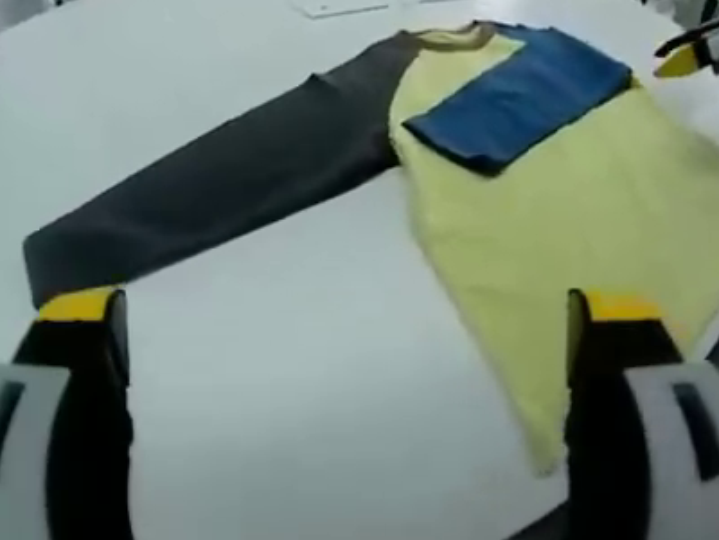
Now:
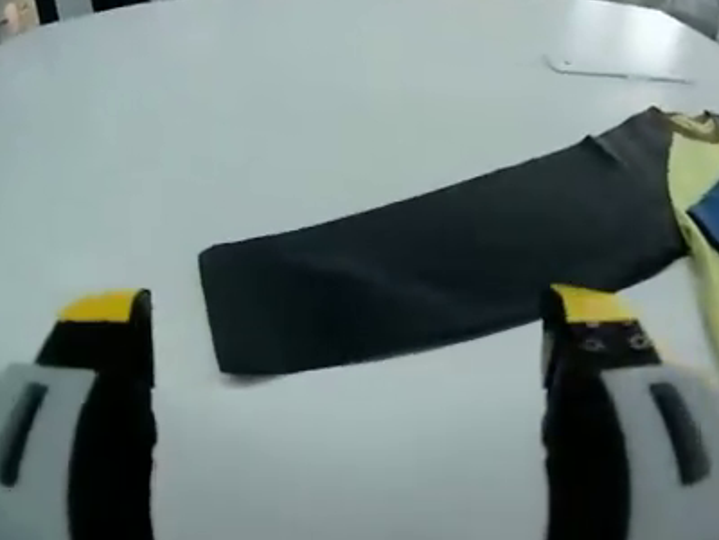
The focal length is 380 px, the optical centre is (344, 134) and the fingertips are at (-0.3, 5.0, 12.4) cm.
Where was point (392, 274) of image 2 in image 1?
[135, 223]
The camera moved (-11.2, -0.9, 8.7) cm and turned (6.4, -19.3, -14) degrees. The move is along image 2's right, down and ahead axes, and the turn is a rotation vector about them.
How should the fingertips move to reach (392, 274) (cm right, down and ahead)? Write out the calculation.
Match in image 1: (135, 223)
Lens distortion: too large to triangulate
Depth ~ 19.9 cm
Right of the camera ~ 2.7 cm
Down from the camera ~ 7.7 cm
Offset = (right, down, depth) - fingertips = (2.7, 7.7, 19.9) - (-0.3, 5.0, 12.4) = (3.0, 2.7, 7.5) cm
Between the fingers? no
